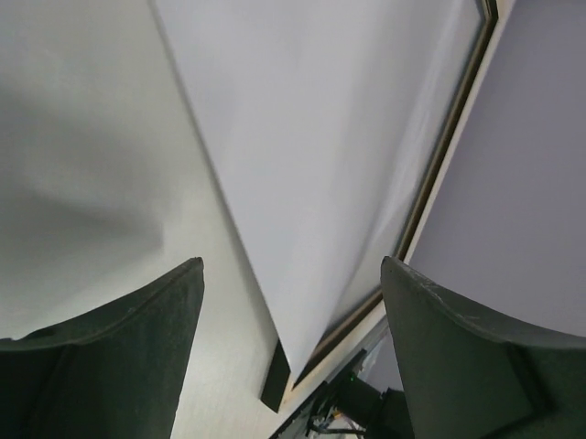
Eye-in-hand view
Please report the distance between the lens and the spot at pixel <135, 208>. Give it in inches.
roughly 4.9 inches

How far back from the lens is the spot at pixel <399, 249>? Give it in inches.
roughly 22.1 inches

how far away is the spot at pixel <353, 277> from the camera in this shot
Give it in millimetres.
roughly 403 millimetres

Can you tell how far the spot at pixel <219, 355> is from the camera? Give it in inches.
roughly 8.5 inches

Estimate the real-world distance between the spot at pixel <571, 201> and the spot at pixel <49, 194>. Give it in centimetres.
roughly 82.5 centimetres

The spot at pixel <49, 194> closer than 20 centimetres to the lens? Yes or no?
yes

